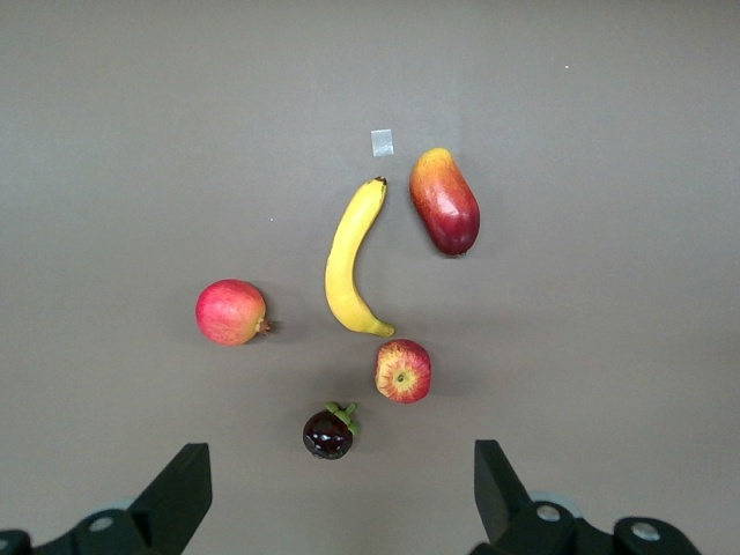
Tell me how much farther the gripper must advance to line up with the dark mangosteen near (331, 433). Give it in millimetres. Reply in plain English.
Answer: Along the tool axis, the dark mangosteen near (331, 433) sits beyond the tool tip by 357 mm.
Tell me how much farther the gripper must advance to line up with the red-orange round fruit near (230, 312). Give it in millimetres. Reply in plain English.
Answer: Along the tool axis, the red-orange round fruit near (230, 312) sits beyond the tool tip by 331 mm.
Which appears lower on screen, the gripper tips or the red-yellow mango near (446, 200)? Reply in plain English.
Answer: In the image, the gripper tips appear lower than the red-yellow mango near (446, 200).
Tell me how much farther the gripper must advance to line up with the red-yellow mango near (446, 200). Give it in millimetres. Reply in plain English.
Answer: Along the tool axis, the red-yellow mango near (446, 200) sits beyond the tool tip by 332 mm.
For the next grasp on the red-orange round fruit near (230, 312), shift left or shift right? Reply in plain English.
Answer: Relative to the gripper, the red-orange round fruit near (230, 312) is on the left.
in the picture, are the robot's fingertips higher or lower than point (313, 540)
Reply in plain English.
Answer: In the picture, the robot's fingertips appear higher than point (313, 540).
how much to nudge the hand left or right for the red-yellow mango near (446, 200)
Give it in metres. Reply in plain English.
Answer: To line the gripper up with the red-yellow mango near (446, 200), it needs to move 0.089 m to the right.
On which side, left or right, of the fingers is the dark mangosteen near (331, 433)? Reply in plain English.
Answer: Relative to the gripper, the dark mangosteen near (331, 433) is on the left.
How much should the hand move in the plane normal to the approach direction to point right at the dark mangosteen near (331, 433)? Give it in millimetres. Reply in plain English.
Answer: To line the gripper up with the dark mangosteen near (331, 433) in its own frame, it should move 41 mm to the left and 149 mm down.
